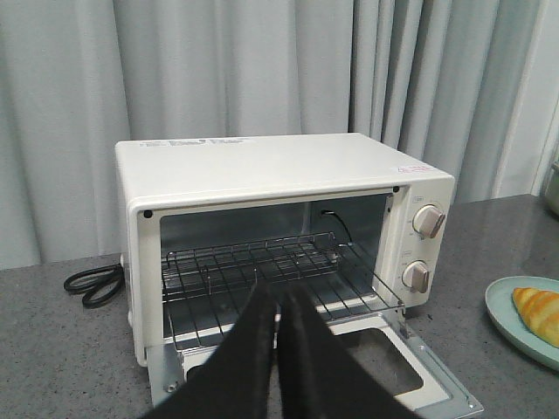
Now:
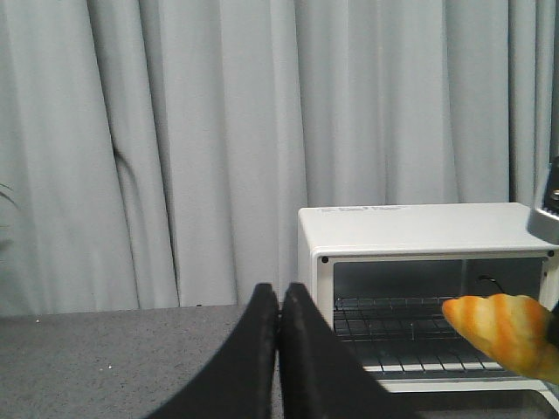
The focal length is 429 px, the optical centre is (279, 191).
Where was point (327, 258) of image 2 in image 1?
[150, 212]
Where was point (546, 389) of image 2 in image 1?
[386, 325]
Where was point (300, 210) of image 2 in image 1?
[118, 145]
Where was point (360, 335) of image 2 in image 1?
[196, 290]
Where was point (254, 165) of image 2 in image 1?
[50, 82]
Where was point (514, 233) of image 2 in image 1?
[359, 170]
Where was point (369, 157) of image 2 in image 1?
[205, 79]
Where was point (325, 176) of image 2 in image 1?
[151, 101]
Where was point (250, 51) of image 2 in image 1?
out of view
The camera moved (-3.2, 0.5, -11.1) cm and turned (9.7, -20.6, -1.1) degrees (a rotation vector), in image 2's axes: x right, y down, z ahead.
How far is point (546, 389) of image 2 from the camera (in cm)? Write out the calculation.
In image 1: (386, 325)
Lens distortion: small
Without the rotation = (386, 325) rotated by (-9.7, 20.6, 1.1) degrees = (589, 450)
Disparity in y = 450 - 389 = 61 px
Pixels from centre = 450 - 191 = 259 px
Depth = (focal length * move down - pixels from centre * move ahead) / disparity = (429 * 0.5 - 259 * (-11.1)) / 61 = (214.5 - (-2874.9)) / 61 = 3089.4 / 61 = 50.6 cm
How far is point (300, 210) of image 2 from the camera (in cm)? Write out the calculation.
In image 1: (118, 145)
Lens distortion: small
Without the rotation = (118, 145) rotated by (-9.7, 20.6, 1.1) degrees = (280, 218)
Disparity in x = 280 - 300 = -20 px
Pixels from centre = 280 - 279 = 1 px
Depth = (focal length * move right - pixels from centre * move ahead) / disparity = (429 * (-3.2) - 1 * (-11.1)) / (-20) = (-1372.8 - (-11.1)) / (-20) = -1361.7 / (-20) = 68.1 cm
